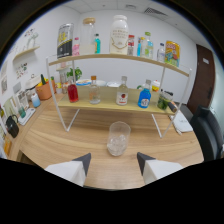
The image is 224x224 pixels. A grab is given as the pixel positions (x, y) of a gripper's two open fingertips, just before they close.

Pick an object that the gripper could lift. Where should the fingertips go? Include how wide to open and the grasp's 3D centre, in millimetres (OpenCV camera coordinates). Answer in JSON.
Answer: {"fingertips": [[106, 132], [132, 137]], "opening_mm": 83, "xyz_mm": [23, 71, 265]}

